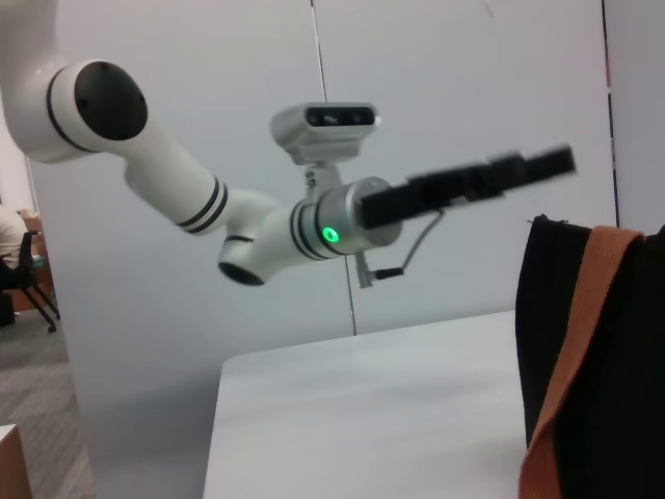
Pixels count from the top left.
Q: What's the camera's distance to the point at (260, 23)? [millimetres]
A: I'd estimate 829 mm.
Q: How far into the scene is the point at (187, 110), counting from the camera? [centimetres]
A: Estimated at 83.6 cm.
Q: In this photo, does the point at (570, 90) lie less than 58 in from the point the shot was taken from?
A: Yes.
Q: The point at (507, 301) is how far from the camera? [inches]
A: About 36.5 in from the camera.
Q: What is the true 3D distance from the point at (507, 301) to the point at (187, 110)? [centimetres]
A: That's roughly 52.6 cm.
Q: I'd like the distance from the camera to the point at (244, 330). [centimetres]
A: Maybe 88.5 cm.
